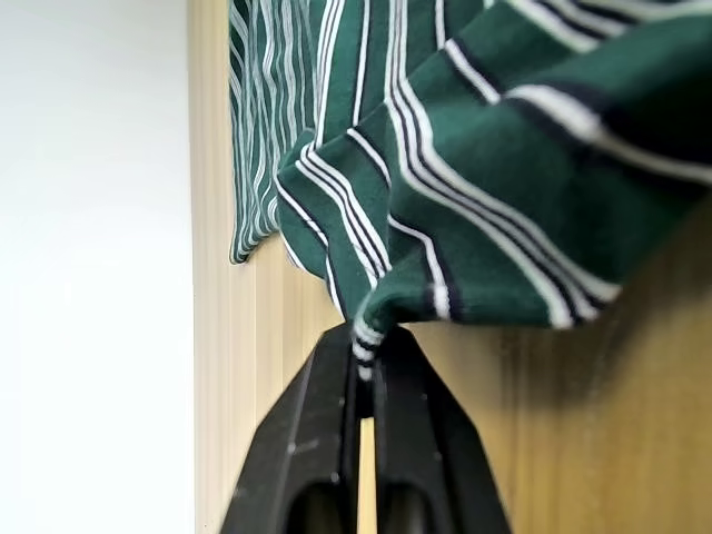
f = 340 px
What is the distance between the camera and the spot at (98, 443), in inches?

23.2 in

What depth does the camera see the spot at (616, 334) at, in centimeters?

7.5 cm

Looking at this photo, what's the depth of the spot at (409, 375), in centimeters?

6.7 cm

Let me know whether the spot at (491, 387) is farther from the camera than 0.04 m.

yes

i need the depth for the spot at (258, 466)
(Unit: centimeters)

5.6 cm

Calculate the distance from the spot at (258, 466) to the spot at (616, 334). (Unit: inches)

3.1 in

